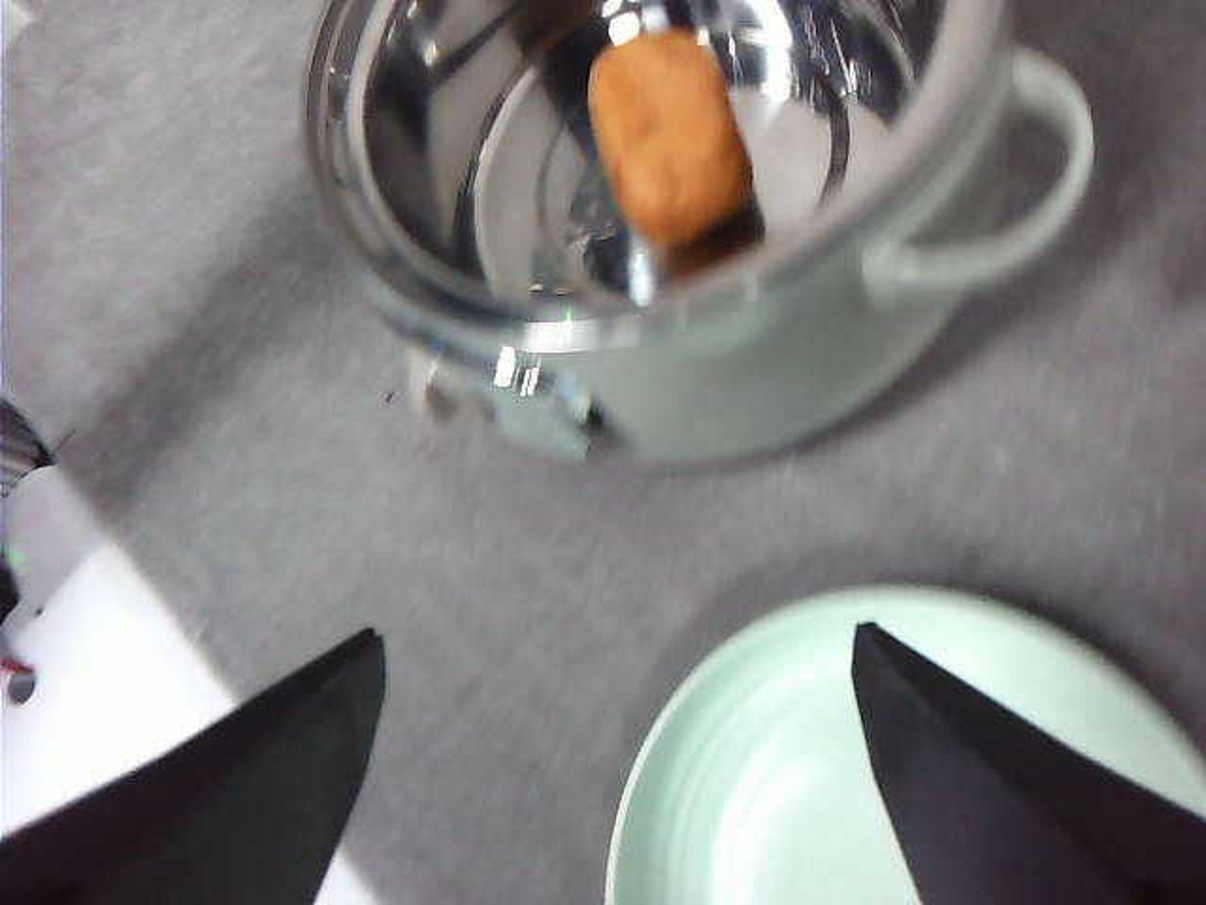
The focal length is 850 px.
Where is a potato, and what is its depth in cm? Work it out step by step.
Pixel: (668, 136)
Opposite edges: (636, 39), (698, 234)
Size in the image = sqrt((698 - 636)^2 + (234 - 39)^2) = 205 px
Actual size ≈ 7.7 cm
Distance from the camera = focal length * actual size / size in the image = 850 * 7.7 / 205 = 31.9 cm
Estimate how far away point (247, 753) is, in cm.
8.7
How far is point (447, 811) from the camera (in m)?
0.35
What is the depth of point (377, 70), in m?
0.33
